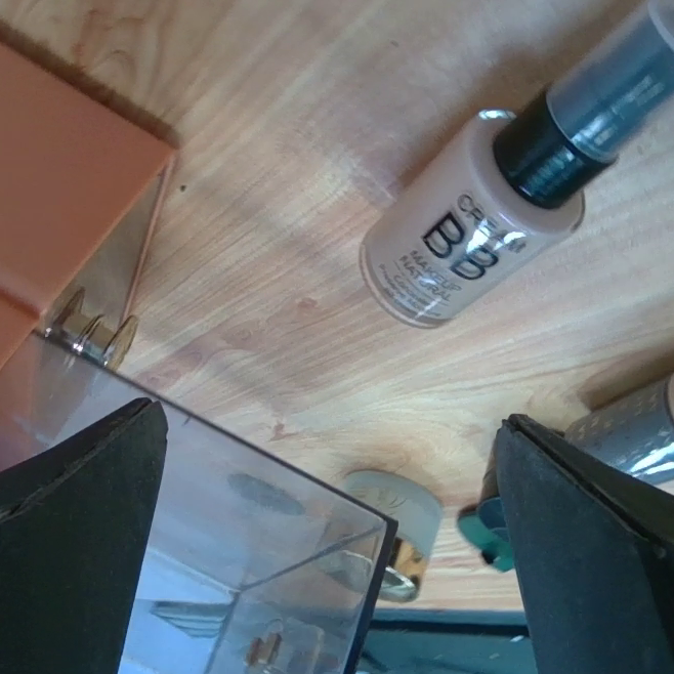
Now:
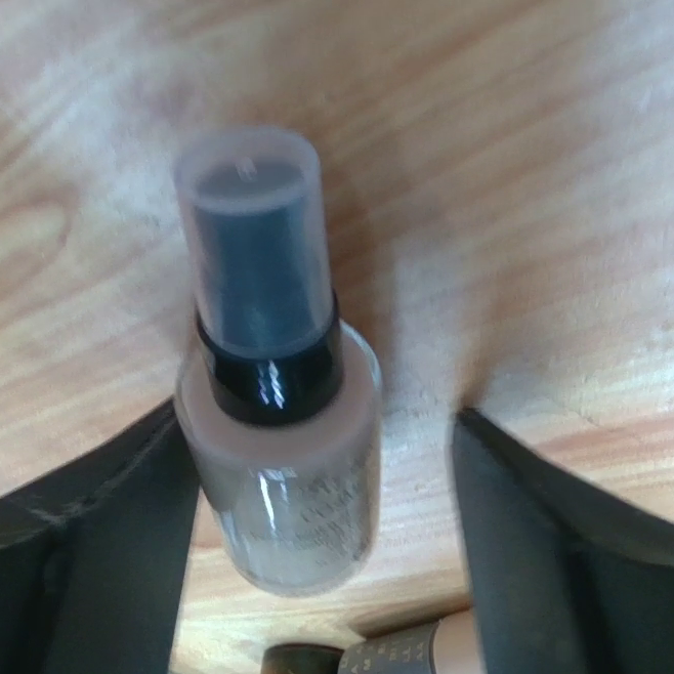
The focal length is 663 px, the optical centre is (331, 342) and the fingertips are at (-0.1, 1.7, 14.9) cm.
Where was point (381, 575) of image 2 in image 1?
[607, 306]
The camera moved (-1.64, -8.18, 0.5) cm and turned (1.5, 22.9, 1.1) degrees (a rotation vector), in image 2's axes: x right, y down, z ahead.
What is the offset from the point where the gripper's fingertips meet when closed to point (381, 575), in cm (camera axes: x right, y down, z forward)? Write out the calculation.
Same point in image 1: (607, 306)
Lens distortion: small
Corrected for the turn = (607, 306) rotated by (-1.5, -22.9, -1.1) degrees = (327, 323)
Disparity in y = 323 - 575 = -252 px
Pixels from centre = 323 - 342 = -19 px
Depth = (focal length × move down - pixels from centre × move ahead) / disparity = (663 × (-8.18) - (-19) × 0.5) / (-252) = (-5423.34 - (-9.5)) / (-252) = -5413.84 / (-252) = 21.5 cm
Right of the camera = (x - centre x) × depth / focal length = (381 - 331) × 21.5 / 663 = 1.6 cm
Down from the camera = (y - centre y) × depth / focal length = (575 - 342) × 21.5 / 663 = 7.6 cm
Offset = (right, down, depth) - fingertips = (1.6, 7.6, 21.5) - (-0.1, 1.7, 14.9) = (1.7, 5.9, 6.6) cm
Would closing now pinch that exact spot? no
